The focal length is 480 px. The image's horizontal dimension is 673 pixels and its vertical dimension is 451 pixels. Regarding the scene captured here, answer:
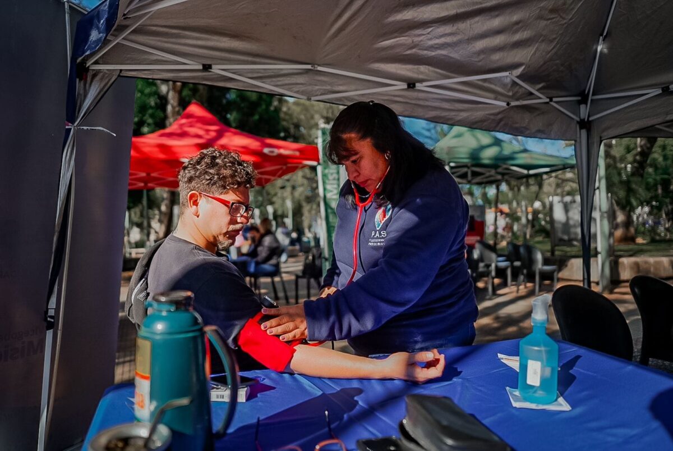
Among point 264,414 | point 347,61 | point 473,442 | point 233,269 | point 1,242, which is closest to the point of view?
point 473,442

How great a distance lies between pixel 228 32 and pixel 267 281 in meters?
9.84

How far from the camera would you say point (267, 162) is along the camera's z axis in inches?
295

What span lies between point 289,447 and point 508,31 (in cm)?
303

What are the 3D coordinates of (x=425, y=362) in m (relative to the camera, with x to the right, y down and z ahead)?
(0.32, 0.49, 1.70)

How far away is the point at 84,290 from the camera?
339 centimetres

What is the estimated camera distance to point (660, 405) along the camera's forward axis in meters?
1.38

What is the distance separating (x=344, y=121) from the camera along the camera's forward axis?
2176 millimetres

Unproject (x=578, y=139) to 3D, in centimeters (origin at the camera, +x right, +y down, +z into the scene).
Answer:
(233, -83, 461)

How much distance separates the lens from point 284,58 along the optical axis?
11.0ft

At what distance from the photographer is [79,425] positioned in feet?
11.0

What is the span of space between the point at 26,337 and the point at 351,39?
2.75 metres

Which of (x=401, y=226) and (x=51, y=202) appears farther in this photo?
(x=51, y=202)

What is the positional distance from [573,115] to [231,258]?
6.24 meters

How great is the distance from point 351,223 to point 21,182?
202 cm

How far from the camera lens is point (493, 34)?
3221 mm

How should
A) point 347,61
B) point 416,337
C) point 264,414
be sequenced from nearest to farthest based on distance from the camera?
1. point 264,414
2. point 416,337
3. point 347,61

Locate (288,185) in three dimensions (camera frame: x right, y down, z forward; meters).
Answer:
(-3.14, -2.61, 31.39)

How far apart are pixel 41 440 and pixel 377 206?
2.39 m

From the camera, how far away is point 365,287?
1.85 m

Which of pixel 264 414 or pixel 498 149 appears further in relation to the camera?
pixel 498 149

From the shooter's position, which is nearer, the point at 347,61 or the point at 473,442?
the point at 473,442

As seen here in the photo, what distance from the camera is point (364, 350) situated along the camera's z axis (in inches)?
88.2
